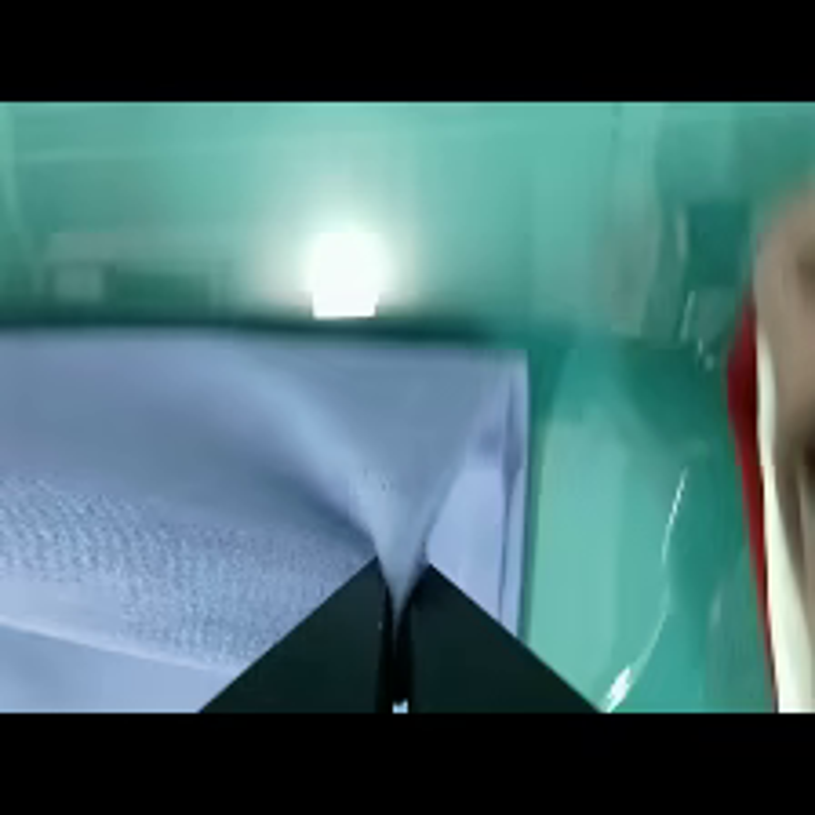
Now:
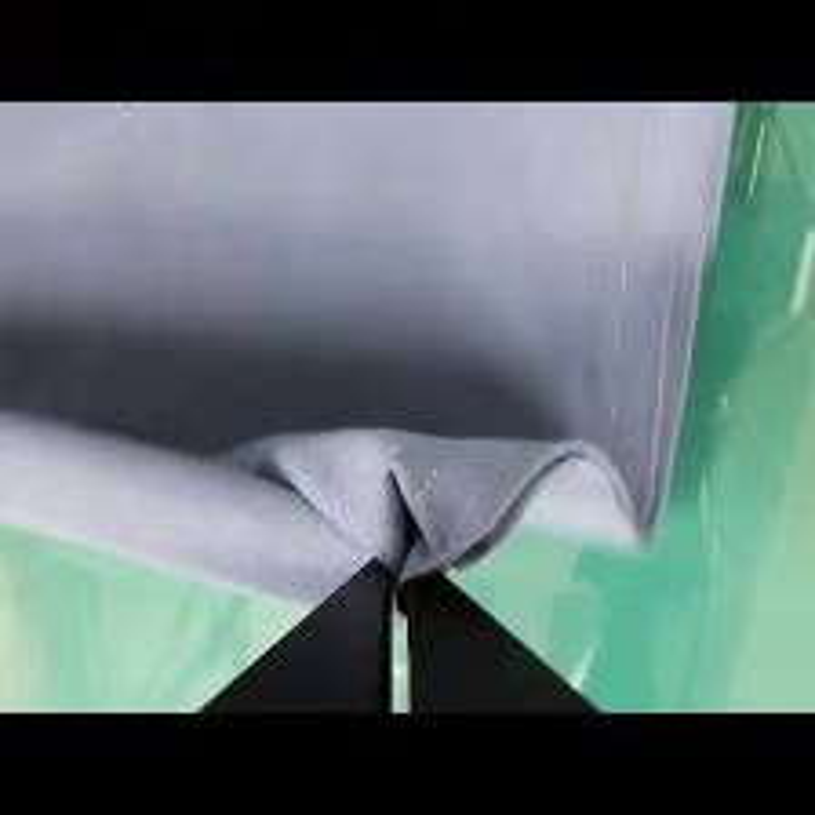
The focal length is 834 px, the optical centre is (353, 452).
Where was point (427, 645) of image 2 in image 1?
on the gripper
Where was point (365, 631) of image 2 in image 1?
on the gripper
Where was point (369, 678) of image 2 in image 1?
on the gripper
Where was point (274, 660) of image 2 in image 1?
on the gripper
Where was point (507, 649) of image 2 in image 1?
on the gripper
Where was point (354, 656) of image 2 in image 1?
on the gripper
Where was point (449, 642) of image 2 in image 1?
on the gripper
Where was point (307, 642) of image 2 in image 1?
on the gripper
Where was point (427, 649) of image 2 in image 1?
on the gripper
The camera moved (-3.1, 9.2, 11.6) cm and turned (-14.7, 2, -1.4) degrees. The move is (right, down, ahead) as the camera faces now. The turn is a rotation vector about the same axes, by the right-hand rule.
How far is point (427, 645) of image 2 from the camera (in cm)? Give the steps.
Same point in image 1: it moves with the camera, so can't triangulate
Estimated depth ≈ 12.3 cm
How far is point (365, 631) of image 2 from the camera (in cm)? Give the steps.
Same point in image 1: it moves with the camera, so can't triangulate
Estimated depth ≈ 12.8 cm
